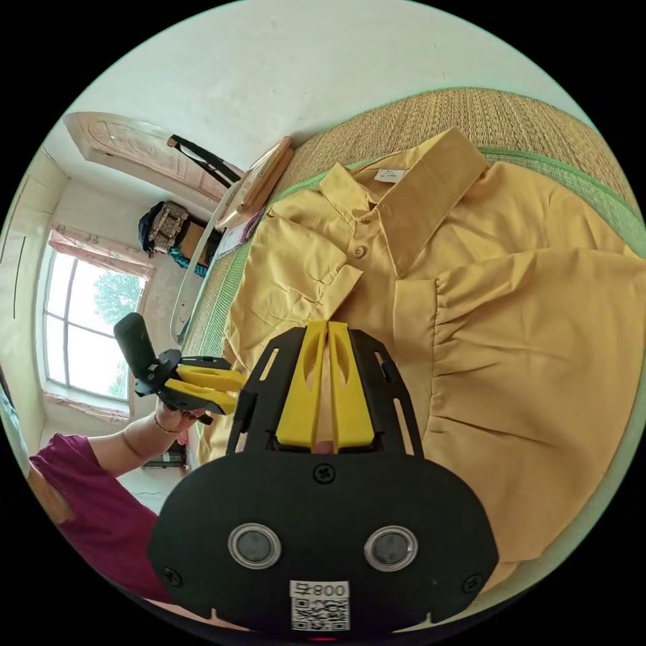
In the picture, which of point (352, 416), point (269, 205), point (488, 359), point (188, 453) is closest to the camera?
point (352, 416)

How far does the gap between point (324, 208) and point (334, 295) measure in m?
0.159

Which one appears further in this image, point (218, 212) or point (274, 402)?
point (218, 212)

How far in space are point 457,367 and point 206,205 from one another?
2267mm

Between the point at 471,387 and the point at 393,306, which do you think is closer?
the point at 471,387

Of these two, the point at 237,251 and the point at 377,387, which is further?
the point at 237,251

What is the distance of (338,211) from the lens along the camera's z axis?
227mm

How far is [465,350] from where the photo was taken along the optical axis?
0.114 metres

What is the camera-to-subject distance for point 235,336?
36.8 centimetres

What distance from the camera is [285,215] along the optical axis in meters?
0.333

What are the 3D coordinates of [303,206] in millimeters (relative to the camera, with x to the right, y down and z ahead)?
(-39, -216, 295)

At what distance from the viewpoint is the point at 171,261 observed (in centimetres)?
222.6

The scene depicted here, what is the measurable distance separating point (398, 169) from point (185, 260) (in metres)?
2.513

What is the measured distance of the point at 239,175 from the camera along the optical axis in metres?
0.787

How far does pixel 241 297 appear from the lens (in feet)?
1.257

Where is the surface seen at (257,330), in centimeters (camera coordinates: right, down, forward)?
(-12.4, 0.4, 33.0)

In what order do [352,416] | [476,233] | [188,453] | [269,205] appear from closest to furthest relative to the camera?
[352,416], [476,233], [269,205], [188,453]

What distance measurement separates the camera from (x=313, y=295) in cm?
24.6

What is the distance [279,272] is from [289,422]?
29.8cm

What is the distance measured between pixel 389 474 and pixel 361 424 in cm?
2.2

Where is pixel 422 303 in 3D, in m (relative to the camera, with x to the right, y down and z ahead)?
(0.077, -0.020, 0.137)

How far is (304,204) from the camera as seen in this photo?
292 mm

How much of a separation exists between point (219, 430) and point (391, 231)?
48.9 centimetres
